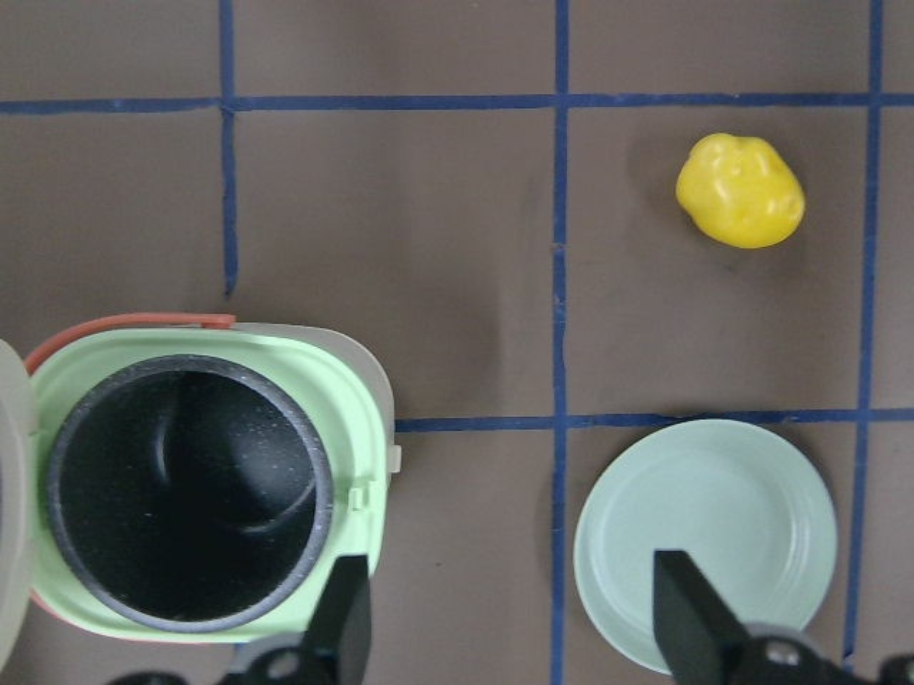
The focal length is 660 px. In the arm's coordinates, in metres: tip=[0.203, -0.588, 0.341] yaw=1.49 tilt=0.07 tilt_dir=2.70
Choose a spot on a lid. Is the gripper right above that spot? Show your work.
Lid: at (17, 398)
Spot straight below the gripper: (466, 407)
Offset right in the image ~ -0.216 m
Offset up in the image ~ 0.032 m
Image right, in the arm's axes = (cos(yaw), sin(yaw)) = (cos(1.49), sin(1.49)) = (0.081, 0.997)
Image up, in the arm's axes = (-sin(yaw), cos(yaw)) = (-0.997, 0.081)
Move = offset right * image right + offset up * image up = -0.216 * (0.081, 0.997) + 0.032 * (-0.997, 0.081) = (-0.049, -0.213) m
Goal = tip + move = (0.203, -0.588) + (-0.049, -0.213) = (0.154, -0.801) m
Length of the move = sqrt((-0.049)**2 + (-0.213)**2) = 0.219 m
Lined up (within 0.02 m)? 0.219 >= 0.02, so no
